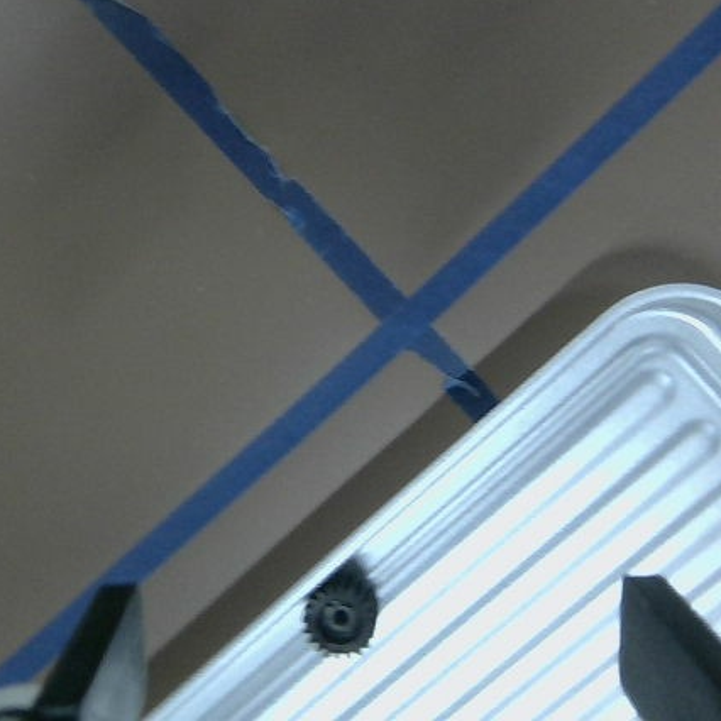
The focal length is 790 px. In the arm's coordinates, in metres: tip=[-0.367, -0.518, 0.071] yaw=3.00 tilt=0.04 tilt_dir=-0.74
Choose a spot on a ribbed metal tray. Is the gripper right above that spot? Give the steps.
Ribbed metal tray: at (620, 537)
Spot straight below the gripper: (367, 491)
Gap right in the picture ≈ 0.073 m
Gap up in the picture ≈ -0.014 m
Picture right, in the arm's axes = (cos(yaw), sin(yaw)) = (cos(3.00), sin(3.00)) = (-0.990, 0.141)
Picture up, in the arm's axes = (-sin(yaw), cos(yaw)) = (-0.141, -0.990)
Move = gap right × picture right + gap up × picture up = 0.073 × (-0.990, 0.141) + (-0.014) × (-0.141, -0.990) = (-0.070, 0.024) m
New position = tip + move = (-0.367, -0.518) + (-0.070, 0.024) = (-0.437, -0.494) m
Distance to move = √((-0.070)² + 0.024²) = 0.074 m
Lined up (within 0.02 m)? 0.074 ≥ 0.02, so no
